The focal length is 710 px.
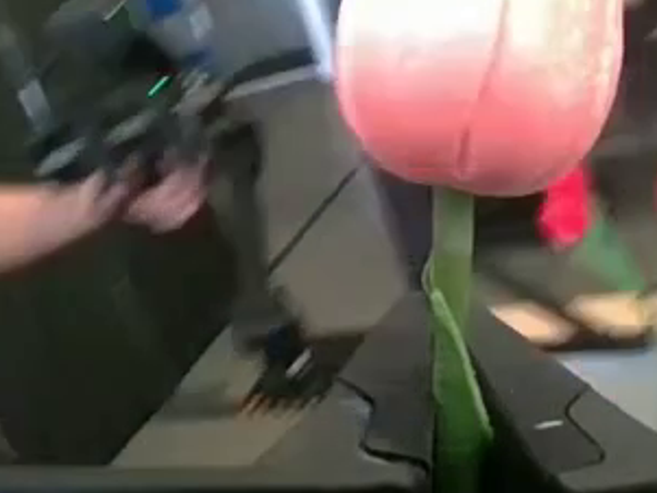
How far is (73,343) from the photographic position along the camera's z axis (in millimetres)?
2473

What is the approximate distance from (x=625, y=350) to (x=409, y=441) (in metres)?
0.819

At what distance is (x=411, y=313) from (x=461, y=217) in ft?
0.048

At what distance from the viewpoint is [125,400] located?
104.24 inches

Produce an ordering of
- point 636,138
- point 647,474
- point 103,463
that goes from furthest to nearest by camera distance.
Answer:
point 636,138 > point 103,463 > point 647,474

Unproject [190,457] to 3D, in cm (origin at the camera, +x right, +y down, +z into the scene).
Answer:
(-44.7, 68.7, 240.2)

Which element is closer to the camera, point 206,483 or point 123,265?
point 206,483

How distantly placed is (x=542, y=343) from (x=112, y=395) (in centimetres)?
204.6

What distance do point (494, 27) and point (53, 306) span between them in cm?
253.5

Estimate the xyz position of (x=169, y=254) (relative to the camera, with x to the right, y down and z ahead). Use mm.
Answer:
(-655, 27, 2987)

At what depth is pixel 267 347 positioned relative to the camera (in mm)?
953

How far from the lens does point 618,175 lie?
10.149 feet

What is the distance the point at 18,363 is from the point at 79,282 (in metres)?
0.361

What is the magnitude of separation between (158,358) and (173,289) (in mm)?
300

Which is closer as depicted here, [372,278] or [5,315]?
[5,315]

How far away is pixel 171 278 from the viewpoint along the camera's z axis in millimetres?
2973

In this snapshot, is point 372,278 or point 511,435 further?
point 372,278

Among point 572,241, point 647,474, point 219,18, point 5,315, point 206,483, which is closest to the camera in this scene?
point 206,483

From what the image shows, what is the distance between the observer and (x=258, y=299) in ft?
3.022

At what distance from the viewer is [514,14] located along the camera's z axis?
3.16 inches

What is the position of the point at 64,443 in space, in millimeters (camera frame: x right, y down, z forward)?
(-856, 639, 2405)

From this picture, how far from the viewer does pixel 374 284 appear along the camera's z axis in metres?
3.053

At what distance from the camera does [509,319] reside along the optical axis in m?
0.958
